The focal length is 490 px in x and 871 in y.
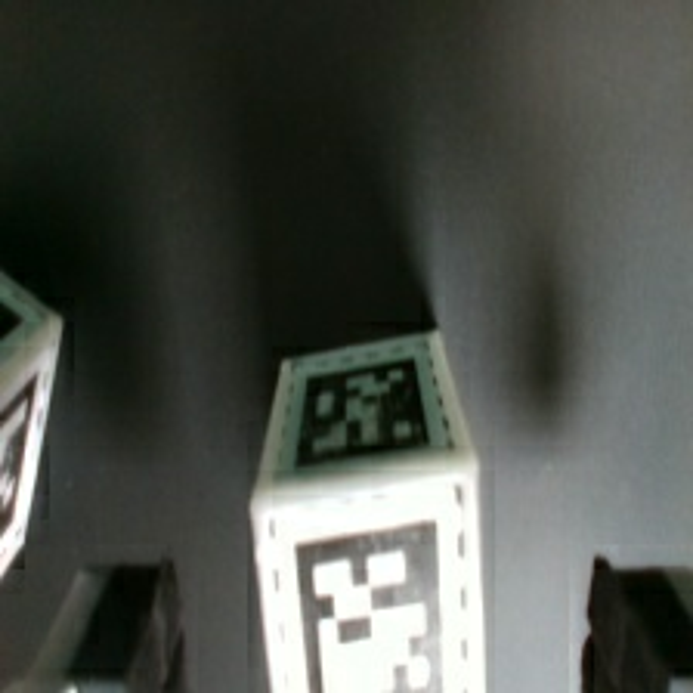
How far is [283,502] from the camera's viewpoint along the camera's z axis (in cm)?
6.7

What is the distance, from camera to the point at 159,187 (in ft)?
0.291

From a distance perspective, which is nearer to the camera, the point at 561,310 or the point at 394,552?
the point at 394,552

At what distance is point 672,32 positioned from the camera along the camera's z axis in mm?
85

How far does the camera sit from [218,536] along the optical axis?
102 millimetres

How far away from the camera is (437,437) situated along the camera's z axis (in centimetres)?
7.1

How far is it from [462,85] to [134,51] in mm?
57

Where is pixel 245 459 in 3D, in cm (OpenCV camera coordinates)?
(-2.1, 1.4, 9.9)

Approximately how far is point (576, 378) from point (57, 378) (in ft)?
0.332

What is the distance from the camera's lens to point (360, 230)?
0.091 m

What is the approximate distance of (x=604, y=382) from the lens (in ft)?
0.316

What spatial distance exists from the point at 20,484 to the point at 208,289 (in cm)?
4.2

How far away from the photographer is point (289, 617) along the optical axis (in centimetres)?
7.0

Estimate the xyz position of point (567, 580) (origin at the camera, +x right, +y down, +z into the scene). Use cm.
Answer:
(4.6, 2.9, 10.4)

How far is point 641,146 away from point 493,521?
0.049 metres

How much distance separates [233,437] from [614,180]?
0.252ft

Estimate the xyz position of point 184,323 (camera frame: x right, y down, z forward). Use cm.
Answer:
(-3.2, -0.2, 9.4)

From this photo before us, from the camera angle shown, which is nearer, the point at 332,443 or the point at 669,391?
the point at 332,443

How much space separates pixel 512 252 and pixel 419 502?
39 mm

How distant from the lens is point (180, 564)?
4.06 inches
